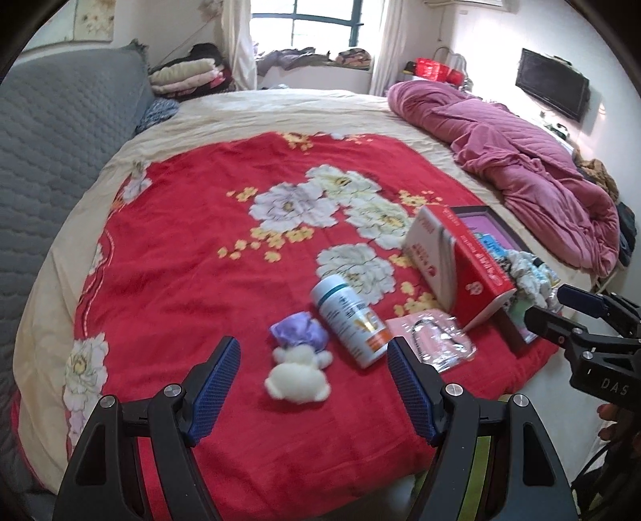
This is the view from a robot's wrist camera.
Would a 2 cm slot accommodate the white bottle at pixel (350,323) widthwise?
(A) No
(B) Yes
A
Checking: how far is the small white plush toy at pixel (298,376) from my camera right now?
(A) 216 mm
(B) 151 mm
A
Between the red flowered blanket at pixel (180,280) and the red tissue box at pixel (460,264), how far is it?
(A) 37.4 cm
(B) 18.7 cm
A
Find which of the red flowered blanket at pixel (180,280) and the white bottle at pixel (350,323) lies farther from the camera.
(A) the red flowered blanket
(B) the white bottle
A
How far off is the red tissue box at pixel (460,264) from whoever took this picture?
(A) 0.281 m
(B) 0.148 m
A
